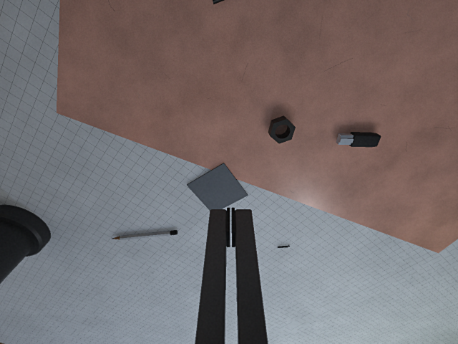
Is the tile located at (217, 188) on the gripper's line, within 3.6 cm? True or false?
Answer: False.
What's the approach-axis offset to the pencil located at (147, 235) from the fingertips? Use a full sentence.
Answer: Along the gripper's pointing direction, the pencil located at (147, 235) lies ahead of the fingertips by 13.2 cm.
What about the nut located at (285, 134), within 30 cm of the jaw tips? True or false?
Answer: True.
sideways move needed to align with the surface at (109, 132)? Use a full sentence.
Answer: The lateral offset of the surface at (109, 132) from the gripper fingertips is 14.4 cm to the left.
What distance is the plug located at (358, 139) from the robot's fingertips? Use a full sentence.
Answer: The plug located at (358, 139) sits 20.2 cm from the gripper's fingertips.
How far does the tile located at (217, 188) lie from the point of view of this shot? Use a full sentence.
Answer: The estimated depth of the tile located at (217, 188) from the camera is 29.4 cm.
